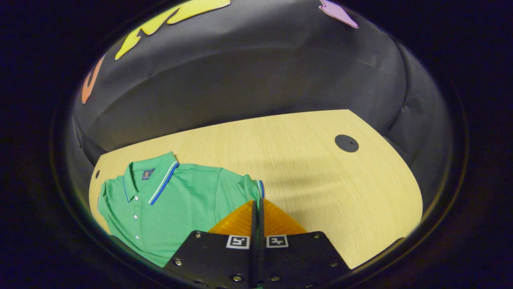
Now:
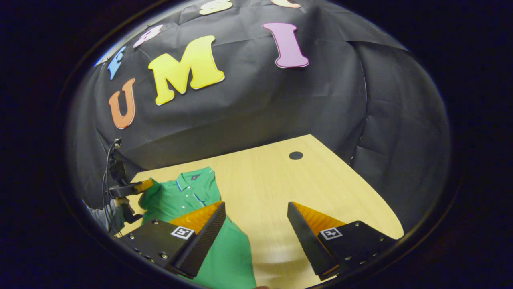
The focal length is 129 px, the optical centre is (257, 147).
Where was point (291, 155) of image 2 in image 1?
[338, 142]
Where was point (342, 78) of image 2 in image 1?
[387, 56]
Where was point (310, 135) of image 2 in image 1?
[350, 112]
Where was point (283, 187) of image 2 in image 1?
[344, 223]
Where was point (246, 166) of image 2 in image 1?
[248, 160]
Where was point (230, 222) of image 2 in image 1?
out of view
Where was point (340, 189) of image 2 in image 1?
[404, 213]
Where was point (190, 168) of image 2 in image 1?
[145, 153]
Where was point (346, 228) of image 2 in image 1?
on the gripper
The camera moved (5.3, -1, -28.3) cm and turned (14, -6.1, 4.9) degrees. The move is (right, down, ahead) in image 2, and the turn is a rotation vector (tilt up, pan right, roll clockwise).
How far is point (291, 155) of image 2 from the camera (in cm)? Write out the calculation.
Same point in image 1: (338, 142)
Lens distortion: too large to triangulate
Depth: about 47.3 cm
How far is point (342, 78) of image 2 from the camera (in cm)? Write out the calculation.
Same point in image 1: (387, 56)
Lens distortion: too large to triangulate
Depth: about 44.5 cm
